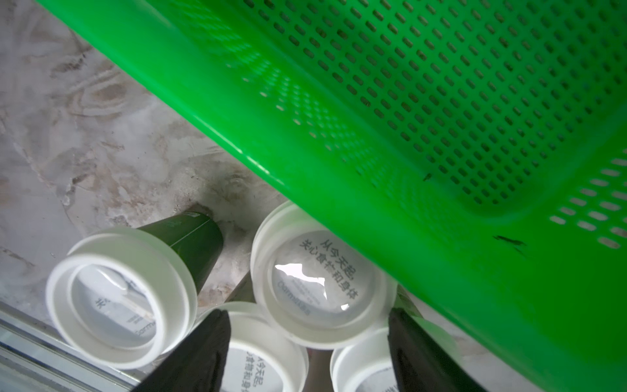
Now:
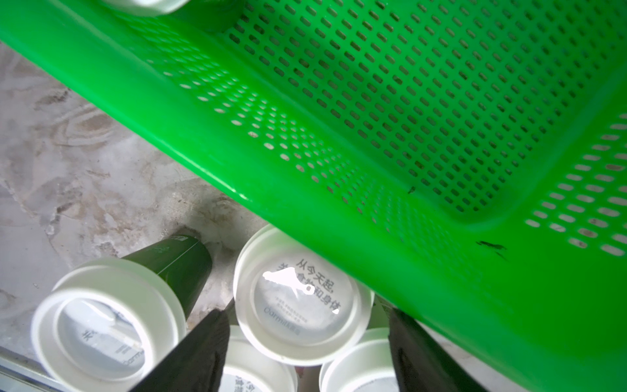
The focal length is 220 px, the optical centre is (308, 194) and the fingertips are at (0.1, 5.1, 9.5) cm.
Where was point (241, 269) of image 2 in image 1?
[259, 245]
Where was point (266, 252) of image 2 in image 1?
[284, 230]
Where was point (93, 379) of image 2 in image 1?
[106, 346]
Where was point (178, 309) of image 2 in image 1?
[190, 283]
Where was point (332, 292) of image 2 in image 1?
[352, 279]
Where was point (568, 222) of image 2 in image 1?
[598, 221]
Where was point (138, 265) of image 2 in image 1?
[151, 235]
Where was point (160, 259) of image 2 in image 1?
[172, 233]
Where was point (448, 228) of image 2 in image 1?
[464, 220]
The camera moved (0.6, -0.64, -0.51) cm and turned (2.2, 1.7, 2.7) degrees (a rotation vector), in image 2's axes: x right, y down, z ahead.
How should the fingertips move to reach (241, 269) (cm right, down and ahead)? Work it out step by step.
Match in image 1: (259, 245)
Lens distortion: small, but non-square pixels can throw off triangulation
Depth: about 10.6 cm
Right of the camera: about -3.2 cm
Down from the camera: about 3.4 cm
Offset = (right, down, depth) - fingertips = (-3.2, 3.4, 10.6) - (0.1, 5.1, 9.5) = (-3.3, -1.7, 1.1) cm
Would the fingertips close on that exact spot? no
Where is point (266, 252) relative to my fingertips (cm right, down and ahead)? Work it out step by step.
Match in image 1: (284, 230)
Lens distortion: small, but non-square pixels can throw off triangulation
Depth: about 10.1 cm
Right of the camera: about -1.9 cm
Down from the camera: about 2.5 cm
Offset = (right, down, depth) - fingertips = (-1.9, 2.5, 10.1) - (0.1, 5.1, 9.5) = (-2.0, -2.6, 0.6) cm
Would the fingertips close on that exact spot? no
